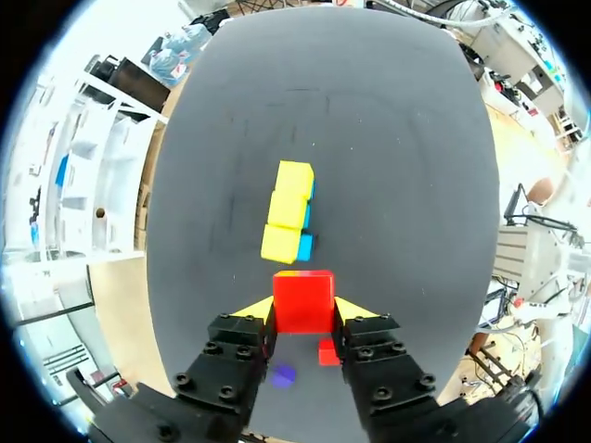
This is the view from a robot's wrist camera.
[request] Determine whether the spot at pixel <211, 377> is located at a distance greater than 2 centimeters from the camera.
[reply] yes
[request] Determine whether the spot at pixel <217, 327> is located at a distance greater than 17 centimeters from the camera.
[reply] no
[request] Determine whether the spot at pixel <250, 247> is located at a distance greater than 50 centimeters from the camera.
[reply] no
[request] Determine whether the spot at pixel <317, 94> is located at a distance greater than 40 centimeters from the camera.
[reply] no
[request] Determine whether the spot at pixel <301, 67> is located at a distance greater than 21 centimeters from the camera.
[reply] yes
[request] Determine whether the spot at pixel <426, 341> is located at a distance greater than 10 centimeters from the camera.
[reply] yes
